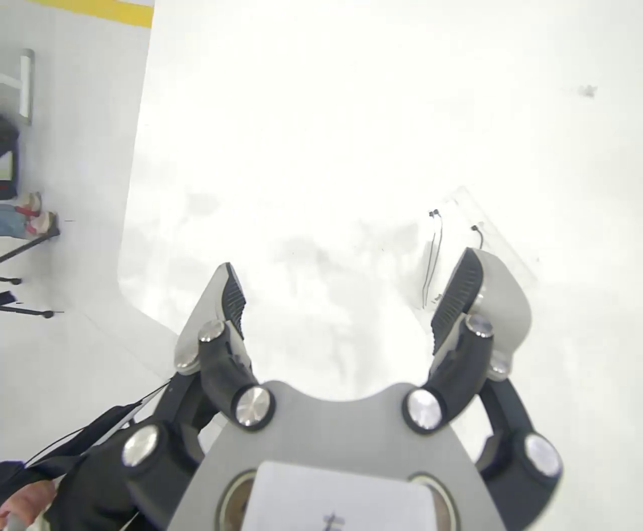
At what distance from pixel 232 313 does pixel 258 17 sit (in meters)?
0.35

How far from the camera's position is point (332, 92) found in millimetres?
245

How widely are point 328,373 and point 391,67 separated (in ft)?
1.13

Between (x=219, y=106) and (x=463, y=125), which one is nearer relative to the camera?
(x=463, y=125)

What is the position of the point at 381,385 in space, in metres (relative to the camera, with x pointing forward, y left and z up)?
(0.252, -0.046, -0.155)

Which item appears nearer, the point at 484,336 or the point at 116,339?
the point at 484,336

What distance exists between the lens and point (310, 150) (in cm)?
25.8

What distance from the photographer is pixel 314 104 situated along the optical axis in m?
0.25

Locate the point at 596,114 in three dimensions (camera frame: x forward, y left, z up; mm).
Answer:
(179, -206, 107)

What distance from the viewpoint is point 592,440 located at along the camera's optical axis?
0.20 m

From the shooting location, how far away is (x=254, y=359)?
1.008 feet

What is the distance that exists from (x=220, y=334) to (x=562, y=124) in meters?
0.28

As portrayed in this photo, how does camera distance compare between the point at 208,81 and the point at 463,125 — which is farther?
the point at 208,81

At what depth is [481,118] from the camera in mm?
204

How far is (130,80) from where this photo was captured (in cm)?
125.7

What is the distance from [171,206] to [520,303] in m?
0.41

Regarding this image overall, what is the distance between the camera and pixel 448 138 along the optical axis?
21.3cm

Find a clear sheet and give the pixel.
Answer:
(484, 231)
